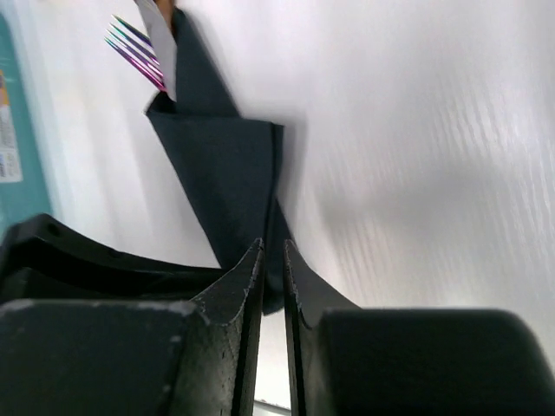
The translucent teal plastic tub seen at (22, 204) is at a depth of 0.371 m.
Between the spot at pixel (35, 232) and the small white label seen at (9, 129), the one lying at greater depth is the small white label seen at (9, 129).
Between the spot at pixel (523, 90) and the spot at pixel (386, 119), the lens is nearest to the spot at pixel (523, 90).
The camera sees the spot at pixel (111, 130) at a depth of 0.296 m.
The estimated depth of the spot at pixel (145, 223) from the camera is 0.293 m.
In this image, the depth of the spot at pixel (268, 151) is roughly 0.192 m.
